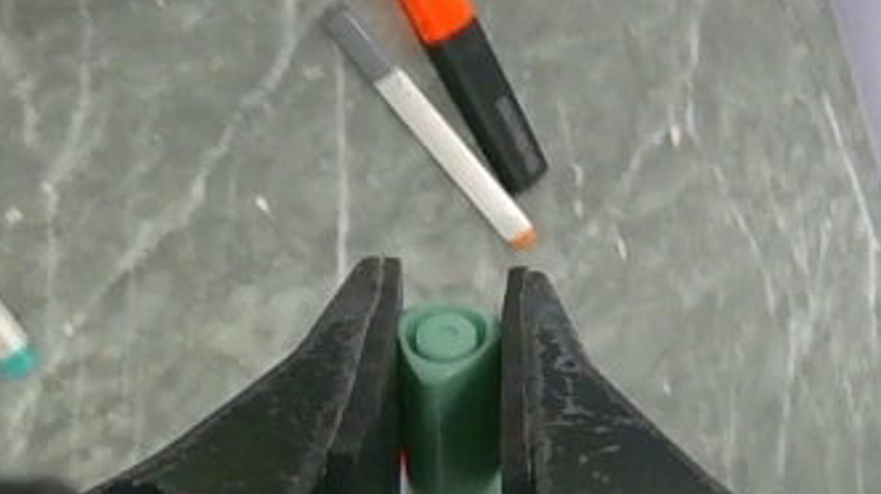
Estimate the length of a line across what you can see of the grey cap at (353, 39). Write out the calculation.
Real size ≈ 3.1 cm
Endpoints: (330, 10), (383, 76)
Size in the image = √((383 − 330)² + (76 − 10)²) = 85 px
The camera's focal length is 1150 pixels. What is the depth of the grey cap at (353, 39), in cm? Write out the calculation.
Distance from the camera = focal length × real size ÷ size in the image = 1150 × 3.1 ÷ 85 = 41.9 cm
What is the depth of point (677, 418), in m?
0.527
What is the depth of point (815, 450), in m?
0.603
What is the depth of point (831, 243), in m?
0.653
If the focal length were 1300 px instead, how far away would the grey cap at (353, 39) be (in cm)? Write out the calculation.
Distance from the camera = focal length × real size ÷ size in the image = 1300 × 3.1 ÷ 85 = 47.4 cm
